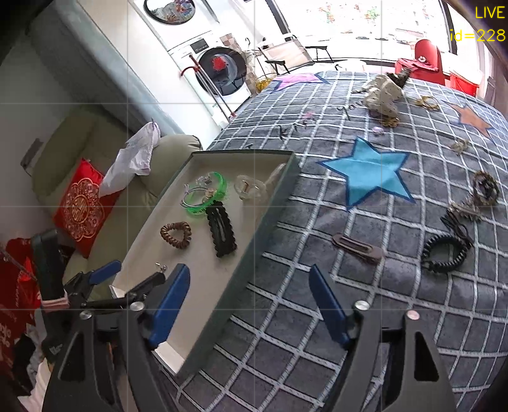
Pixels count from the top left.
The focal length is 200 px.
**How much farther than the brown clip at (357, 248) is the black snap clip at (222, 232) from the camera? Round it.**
About 0.07 metres.

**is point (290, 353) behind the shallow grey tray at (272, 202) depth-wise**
Nope.

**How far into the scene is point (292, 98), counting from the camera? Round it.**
About 0.39 metres.

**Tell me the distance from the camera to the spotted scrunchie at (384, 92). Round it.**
About 0.21 metres.

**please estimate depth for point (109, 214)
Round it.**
About 0.72 metres.

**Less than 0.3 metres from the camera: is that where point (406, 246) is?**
Yep.

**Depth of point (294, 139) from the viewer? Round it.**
About 0.30 metres.

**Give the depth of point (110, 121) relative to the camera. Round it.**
About 0.83 metres.

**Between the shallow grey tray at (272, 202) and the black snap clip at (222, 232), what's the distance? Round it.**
About 0.08 metres.

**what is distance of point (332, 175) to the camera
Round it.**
About 0.23 metres.

